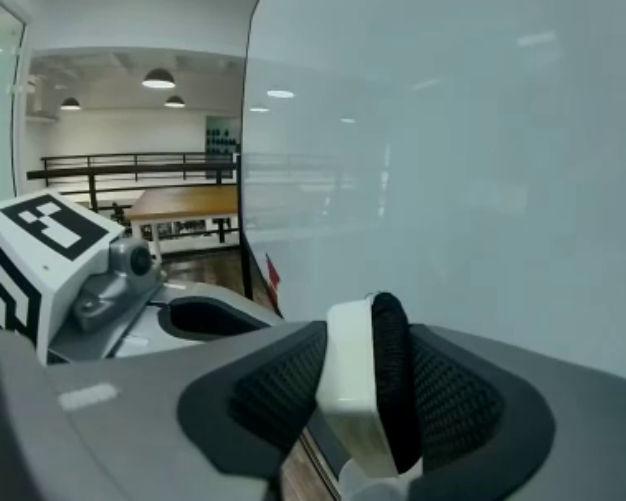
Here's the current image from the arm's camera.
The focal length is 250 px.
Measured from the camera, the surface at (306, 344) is 10.5 centimeters away.
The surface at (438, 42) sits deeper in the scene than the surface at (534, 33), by 5.5 centimeters.
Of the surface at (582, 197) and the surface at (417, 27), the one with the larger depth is the surface at (417, 27).
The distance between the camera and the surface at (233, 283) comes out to 242.5 centimeters.
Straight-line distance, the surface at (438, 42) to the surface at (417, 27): 2.9 centimeters.
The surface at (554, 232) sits 8.6 centimeters from the camera.
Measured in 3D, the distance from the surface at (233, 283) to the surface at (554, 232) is 251.6 centimeters.
